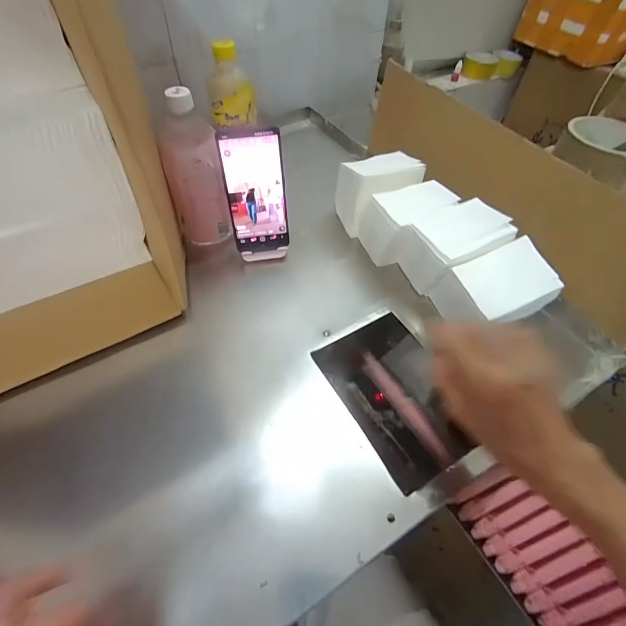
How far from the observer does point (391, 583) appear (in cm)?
46.4

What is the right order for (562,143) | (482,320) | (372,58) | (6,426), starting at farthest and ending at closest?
(372,58) > (6,426) > (562,143) > (482,320)

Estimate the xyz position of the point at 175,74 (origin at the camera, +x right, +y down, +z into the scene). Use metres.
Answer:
(-0.236, -0.410, 0.556)

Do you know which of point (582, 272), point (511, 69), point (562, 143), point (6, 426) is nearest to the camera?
point (582, 272)

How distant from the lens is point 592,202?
36.5 cm

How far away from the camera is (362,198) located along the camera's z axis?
46.9 centimetres

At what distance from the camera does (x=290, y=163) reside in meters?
0.611

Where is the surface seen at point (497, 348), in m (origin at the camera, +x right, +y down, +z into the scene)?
(0.144, 0.027, 0.277)

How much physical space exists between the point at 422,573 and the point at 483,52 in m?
1.414

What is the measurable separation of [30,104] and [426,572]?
1128mm

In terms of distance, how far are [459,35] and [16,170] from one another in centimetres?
122.1

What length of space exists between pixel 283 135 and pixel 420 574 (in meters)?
1.039

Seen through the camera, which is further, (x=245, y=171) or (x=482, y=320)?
(x=245, y=171)

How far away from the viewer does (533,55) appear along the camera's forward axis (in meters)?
0.935

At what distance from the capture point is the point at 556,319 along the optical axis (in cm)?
45.2

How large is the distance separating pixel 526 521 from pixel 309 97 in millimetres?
792

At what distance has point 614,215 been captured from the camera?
0.353 m

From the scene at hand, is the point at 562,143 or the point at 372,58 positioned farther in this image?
the point at 372,58

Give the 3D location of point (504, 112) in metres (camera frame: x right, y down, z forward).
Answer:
(0.607, -0.644, 1.078)

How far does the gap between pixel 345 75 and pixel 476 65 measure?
17.82 inches

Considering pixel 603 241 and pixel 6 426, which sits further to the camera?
pixel 6 426

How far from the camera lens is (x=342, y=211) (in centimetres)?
53.5

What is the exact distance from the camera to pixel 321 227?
0.539 metres
